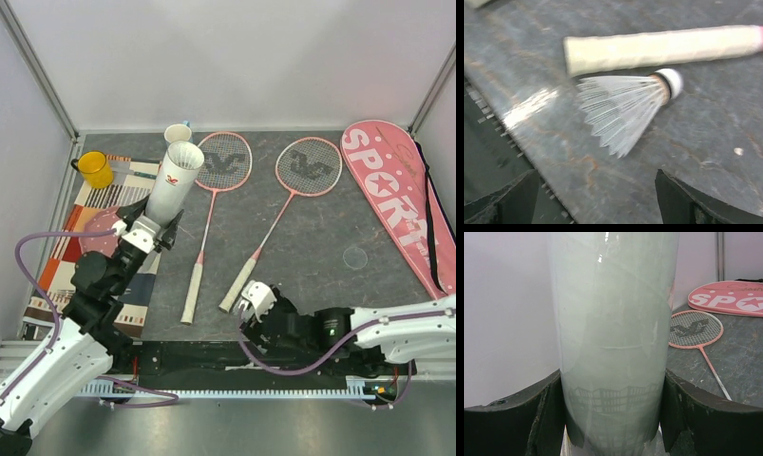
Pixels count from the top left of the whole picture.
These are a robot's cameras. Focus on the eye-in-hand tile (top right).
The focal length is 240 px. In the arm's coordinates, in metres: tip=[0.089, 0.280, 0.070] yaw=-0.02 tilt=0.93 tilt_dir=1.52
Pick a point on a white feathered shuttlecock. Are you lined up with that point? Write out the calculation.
White feathered shuttlecock: at (626, 107)
Where the gripper would land if it went straight down: (594, 171)
Gap right in the image ~ 0.027 m
Gap up in the image ~ 0.055 m
Image right, in the arm's axes = (cos(yaw), sin(yaw)) = (cos(-0.02), sin(-0.02)) = (1.000, -0.020)
Image up, in the arm's axes = (-sin(yaw), cos(yaw)) = (0.020, 1.000)
Move = gap right * image right + gap up * image up = 0.027 * (1.000, -0.020) + 0.055 * (0.020, 1.000) = (0.028, 0.054) m
Goal = tip + move = (0.089, 0.280) + (0.028, 0.054) = (0.117, 0.334) m
Length of the move = sqrt(0.028**2 + 0.054**2) = 0.061 m
Lined up (within 0.02 m)? 0.061 >= 0.02, so no
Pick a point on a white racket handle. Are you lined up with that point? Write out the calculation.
White racket handle: at (664, 47)
Where the gripper would land if it went straight down: (594, 171)
Gap right in the image ~ 0.054 m
Gap up in the image ~ 0.098 m
Image right, in the arm's axes = (cos(yaw), sin(yaw)) = (cos(-0.02), sin(-0.02)) = (1.000, -0.020)
Image up, in the arm's axes = (-sin(yaw), cos(yaw)) = (0.020, 1.000)
Move = gap right * image right + gap up * image up = 0.054 * (1.000, -0.020) + 0.098 * (0.020, 1.000) = (0.056, 0.097) m
Goal = tip + move = (0.089, 0.280) + (0.056, 0.097) = (0.145, 0.377) m
Length of the move = sqrt(0.056**2 + 0.097**2) = 0.112 m
Lined up (within 0.02 m)? 0.112 >= 0.02, so no
